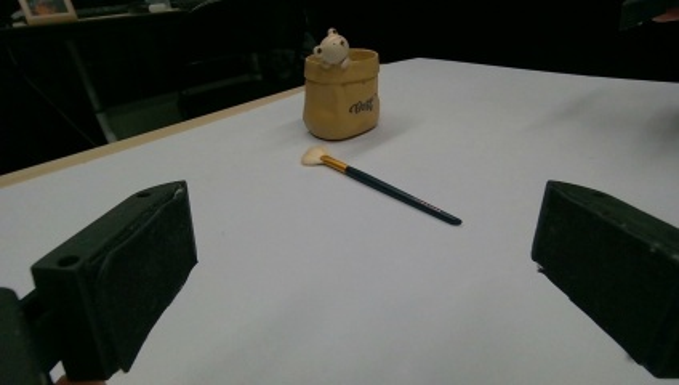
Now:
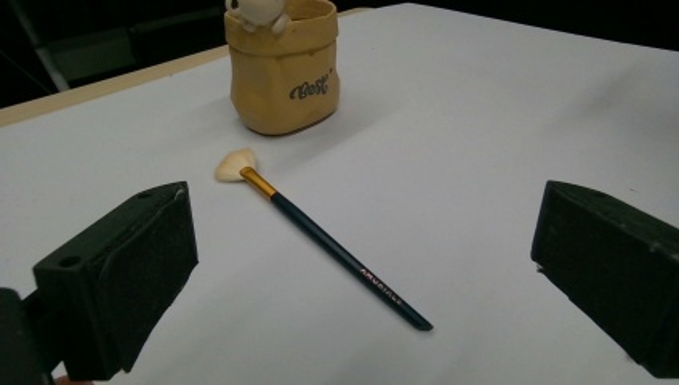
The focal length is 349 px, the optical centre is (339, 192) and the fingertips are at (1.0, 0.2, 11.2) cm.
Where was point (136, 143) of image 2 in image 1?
[238, 148]
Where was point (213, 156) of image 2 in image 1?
[296, 151]
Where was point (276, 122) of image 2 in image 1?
[339, 129]
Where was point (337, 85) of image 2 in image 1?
[378, 107]
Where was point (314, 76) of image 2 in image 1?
[365, 97]
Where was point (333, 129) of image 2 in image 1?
[377, 136]
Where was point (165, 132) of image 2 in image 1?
[257, 141]
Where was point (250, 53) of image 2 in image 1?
[324, 82]
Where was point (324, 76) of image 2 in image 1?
[371, 97]
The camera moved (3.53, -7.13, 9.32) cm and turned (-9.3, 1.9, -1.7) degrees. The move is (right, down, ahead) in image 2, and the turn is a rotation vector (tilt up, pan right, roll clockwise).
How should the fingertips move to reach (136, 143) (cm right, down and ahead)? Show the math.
Same point in image 1: (238, 148)
Lens distortion: small
Without the rotation = (238, 148) rotated by (9.3, -1.9, 1.7) degrees = (224, 85)
Shift in x = 224 - 136 = 88 px
Pixels from centre = 224 - 339 = -115 px
Depth = (focal length × move right - pixels from centre × move ahead) / shift = (349 × 3.53 - (-115) × 9.32) / 88 = (1231.97 - (-1071.8)) / 88 = 2303.77 / 88 = 26.2 cm
Right of the camera = (x - centre x) × depth / focal length = (136 - 339) × 26.2 / 349 = -15.2 cm
Down from the camera = (y - centre y) × depth / focal length = (143 - 192) × 26.2 / 349 = -3.7 cm
Offset = (right, down, depth) - fingertips = (-15.2, -3.7, 26.2) - (1.0, 0.2, 11.2) = (-16.2, -3.9, 15.0) cm
Between the fingers? no
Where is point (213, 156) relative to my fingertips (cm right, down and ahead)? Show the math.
Same point in image 1: (296, 151)
Lens distortion: small
Without the rotation = (296, 151) rotated by (9.3, -1.9, 1.7) degrees = (285, 90)
Shift in x = 285 - 213 = 72 px
Pixels from centre = 285 - 339 = -54 px
Depth = (focal length × move right - pixels from centre × move ahead) / shift = (349 × 3.53 - (-54) × 9.32) / 72 = (1231.97 - (-503.28)) / 72 = 1735.25 / 72 = 24.1 cm
Right of the camera = (x - centre x) × depth / focal length = (213 - 339) × 24.1 / 349 = -8.7 cm
Down from the camera = (y - centre y) × depth / focal length = (156 - 192) × 24.1 / 349 = -2.5 cm
Offset = (right, down, depth) - fingertips = (-8.7, -2.5, 24.1) - (1.0, 0.2, 11.2) = (-9.7, -2.7, 12.9) cm
Between the fingers? no
